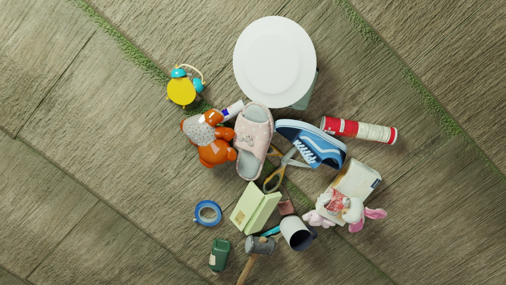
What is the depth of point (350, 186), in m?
1.123
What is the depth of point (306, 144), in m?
1.011
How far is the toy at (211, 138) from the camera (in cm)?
107.4
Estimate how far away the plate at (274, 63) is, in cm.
97.0
